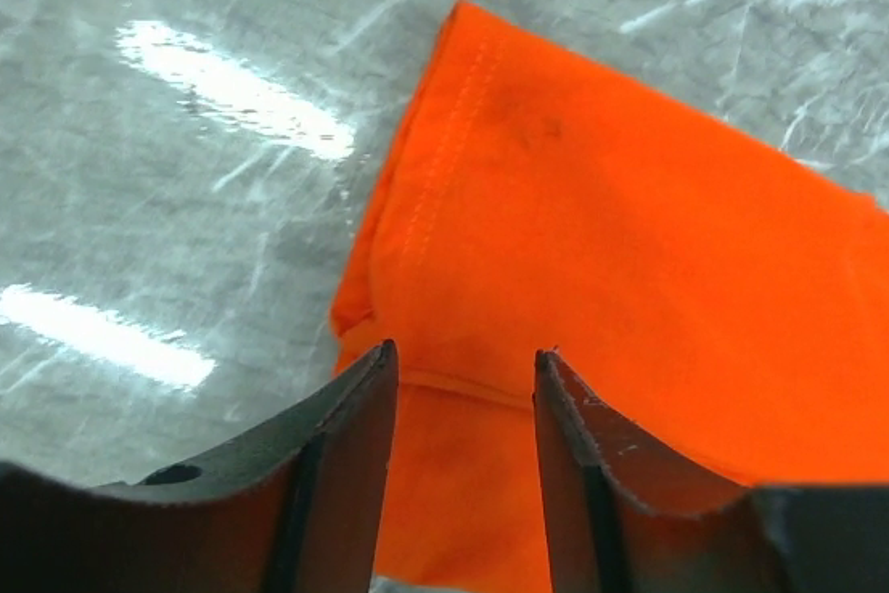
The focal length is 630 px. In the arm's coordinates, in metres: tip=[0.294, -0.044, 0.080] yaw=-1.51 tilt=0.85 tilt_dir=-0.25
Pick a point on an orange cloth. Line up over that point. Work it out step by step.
Orange cloth: at (786, 331)
Spot straight below the gripper: (412, 325)
Gap right in the picture ≈ 0.151 m
Gap up in the picture ≈ -0.007 m
Picture right, in the arm's axes = (cos(yaw), sin(yaw)) = (cos(-1.51), sin(-1.51)) = (0.061, -0.998)
Picture up, in the arm's axes = (-sin(yaw), cos(yaw)) = (0.998, 0.061)
Move = gap right × picture right + gap up × picture up = 0.151 × (0.061, -0.998) + (-0.007) × (0.998, 0.061) = (0.002, -0.151) m
Target = tip + move = (0.294, -0.044) + (0.002, -0.151) = (0.296, -0.195) m
Length of the move = √(0.002² + (-0.151)²) = 0.151 m
Lined up before moving (within 0.02 m)? 0.151 ≥ 0.02, so no
